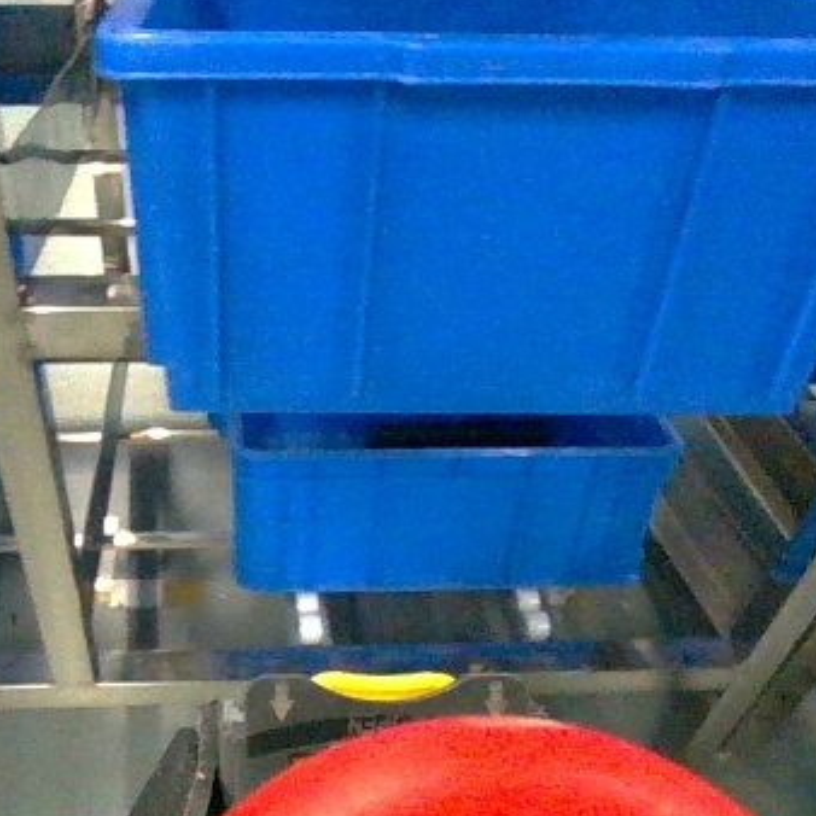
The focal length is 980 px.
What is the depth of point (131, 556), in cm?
137.2
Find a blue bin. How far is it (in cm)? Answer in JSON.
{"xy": [471, 177], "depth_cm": 40.6}
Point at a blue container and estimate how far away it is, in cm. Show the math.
Pixel: (348, 503)
Edges: (235, 503), (653, 503)
Apparent size = 653 - 235 = 418 px
True size ~ 40.5 cm
Depth = focal length * true size / apparent size = 980 * 40.5 / 418 = 95.0 cm
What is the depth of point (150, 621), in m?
1.29
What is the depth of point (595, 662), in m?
0.94
